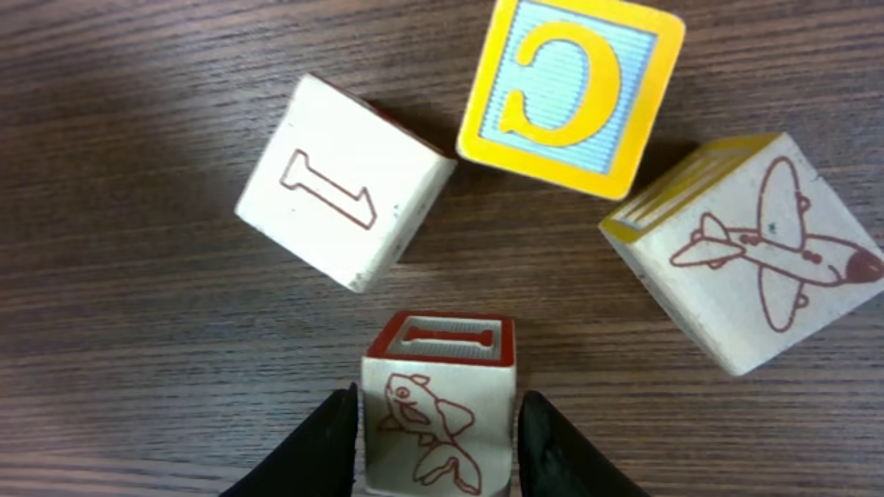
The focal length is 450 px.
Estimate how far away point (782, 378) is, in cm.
10.3
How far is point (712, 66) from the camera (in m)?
0.094
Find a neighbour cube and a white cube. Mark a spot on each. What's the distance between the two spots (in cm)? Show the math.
Neighbour cube: pixel (578, 55), depth ≈ 7.0 cm
White cube: pixel (346, 185), depth ≈ 7.9 cm
Difference across the image ≈ 4.3 cm
Depth difference = 7.9 - 7.0 = 0.9 cm
Distance = sqrt(difference across the image^2 + depth difference^2) = sqrt(4.3^2 + 0.9^2) = 4.4 cm
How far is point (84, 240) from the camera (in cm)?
12.5
